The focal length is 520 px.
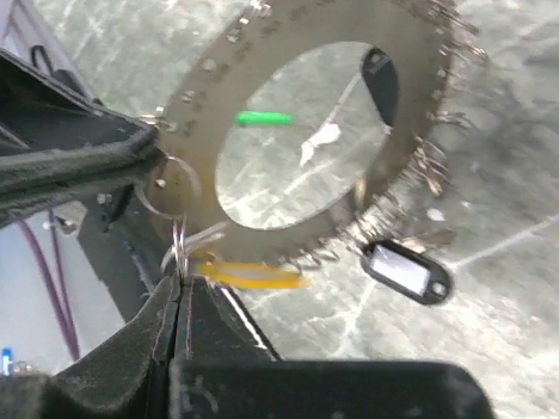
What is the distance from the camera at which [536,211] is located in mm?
235

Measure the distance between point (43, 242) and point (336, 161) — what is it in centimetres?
41.5

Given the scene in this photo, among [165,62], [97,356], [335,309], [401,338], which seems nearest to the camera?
[97,356]

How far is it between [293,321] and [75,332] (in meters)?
0.298

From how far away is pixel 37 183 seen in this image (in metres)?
0.134

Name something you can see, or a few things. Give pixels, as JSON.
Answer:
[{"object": "keyring", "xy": [311, 17]}]

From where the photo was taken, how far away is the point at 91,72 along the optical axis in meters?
0.506

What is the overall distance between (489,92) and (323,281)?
0.131 m

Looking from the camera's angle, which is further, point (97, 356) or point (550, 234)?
point (550, 234)

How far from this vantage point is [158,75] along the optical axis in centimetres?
42.6

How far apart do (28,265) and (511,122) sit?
567 millimetres

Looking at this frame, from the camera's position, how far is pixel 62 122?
0.488 feet

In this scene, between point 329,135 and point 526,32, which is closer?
point 526,32

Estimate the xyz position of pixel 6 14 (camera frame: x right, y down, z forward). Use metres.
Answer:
(-0.367, -0.263, 0.658)

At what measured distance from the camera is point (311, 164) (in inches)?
12.47

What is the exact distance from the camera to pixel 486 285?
0.248 meters

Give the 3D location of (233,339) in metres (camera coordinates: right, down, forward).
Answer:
(-0.009, 0.024, 0.093)

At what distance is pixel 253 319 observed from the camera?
1.137 feet
